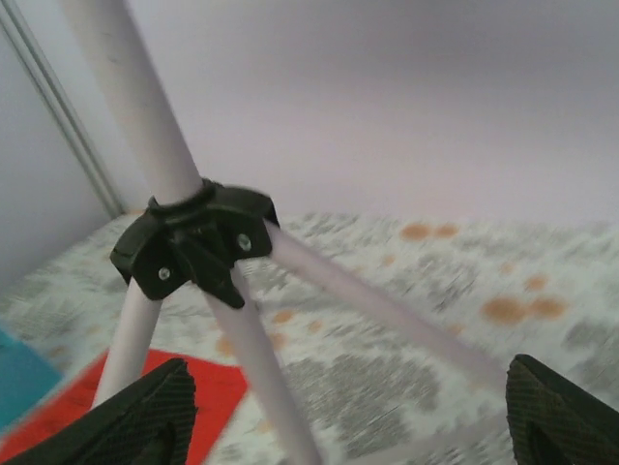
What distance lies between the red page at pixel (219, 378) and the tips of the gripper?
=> 35.5 cm
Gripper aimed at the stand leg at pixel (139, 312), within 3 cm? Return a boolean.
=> false
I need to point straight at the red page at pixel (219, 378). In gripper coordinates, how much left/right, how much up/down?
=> left: 13.3 cm and down: 23.0 cm
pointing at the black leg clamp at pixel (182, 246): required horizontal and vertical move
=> left: 6.0 cm and up: 0.7 cm
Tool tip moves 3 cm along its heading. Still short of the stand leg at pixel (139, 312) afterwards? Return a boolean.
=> true
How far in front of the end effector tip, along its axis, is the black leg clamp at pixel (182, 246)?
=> 5.5 cm
